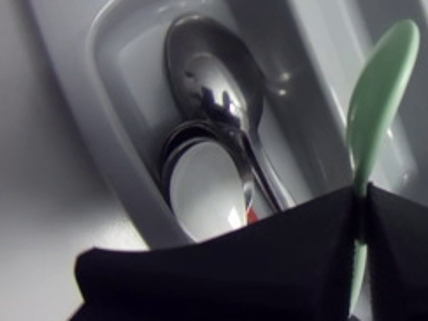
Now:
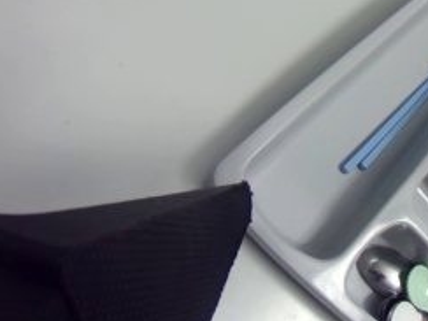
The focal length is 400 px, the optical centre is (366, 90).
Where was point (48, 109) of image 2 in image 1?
out of view
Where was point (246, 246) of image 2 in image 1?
out of view
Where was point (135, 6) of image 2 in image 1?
out of view
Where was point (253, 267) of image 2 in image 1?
out of view
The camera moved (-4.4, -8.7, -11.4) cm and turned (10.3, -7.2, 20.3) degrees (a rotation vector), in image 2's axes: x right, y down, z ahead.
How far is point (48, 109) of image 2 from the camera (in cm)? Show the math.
Same point in image 1: out of view, so can't triangulate
Depth ≈ 18.1 cm
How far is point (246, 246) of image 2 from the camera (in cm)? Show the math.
Same point in image 1: out of view, so can't triangulate
Depth ≈ 21.6 cm
